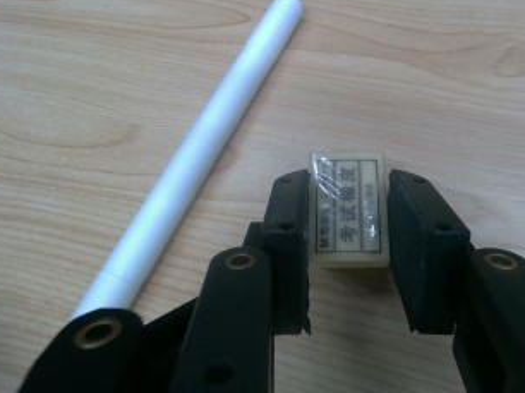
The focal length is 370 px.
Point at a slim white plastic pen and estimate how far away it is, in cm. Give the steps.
Pixel: (126, 270)
Opposite edges: (177, 152), (209, 172)
Size in the image = sqrt((209 - 177)**2 + (172 - 152)**2) = 38 px
Real size ~ 1.2 cm
Depth = focal length * real size / size in the image = 370 * 1.2 / 38 = 11.7 cm
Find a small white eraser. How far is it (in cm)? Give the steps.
Pixel: (349, 208)
Opposite edges: (349, 153), (349, 266)
Size in the image = 266 - 153 = 113 px
Real size ~ 2.9 cm
Depth = focal length * real size / size in the image = 370 * 2.9 / 113 = 9.5 cm
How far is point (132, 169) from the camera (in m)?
0.14
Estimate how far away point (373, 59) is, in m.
0.14
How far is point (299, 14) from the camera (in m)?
0.15
